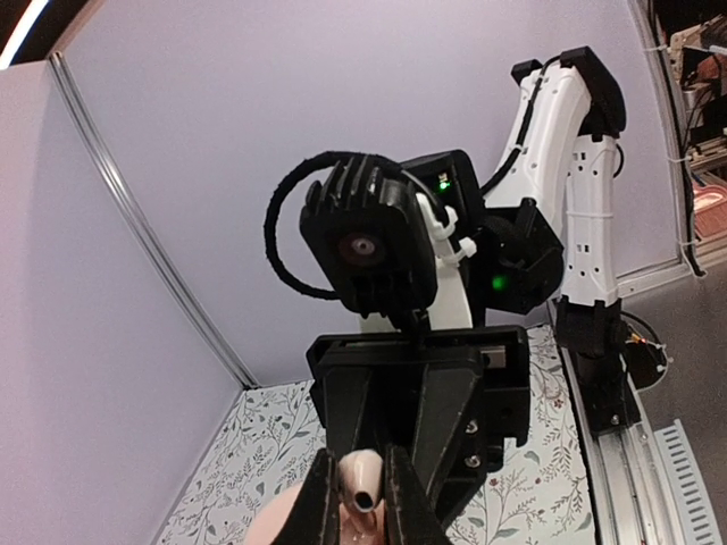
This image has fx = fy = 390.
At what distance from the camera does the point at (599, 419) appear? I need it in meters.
0.403 m.
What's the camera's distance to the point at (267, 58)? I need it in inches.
The camera is 22.3 in from the point at (267, 58).
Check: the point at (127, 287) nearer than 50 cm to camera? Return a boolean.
false
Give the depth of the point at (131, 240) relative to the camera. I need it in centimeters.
75.6 cm.
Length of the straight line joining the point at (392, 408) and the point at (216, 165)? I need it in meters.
Roughly 0.647 m in a straight line.
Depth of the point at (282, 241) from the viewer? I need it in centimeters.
Depth: 72.7 cm.
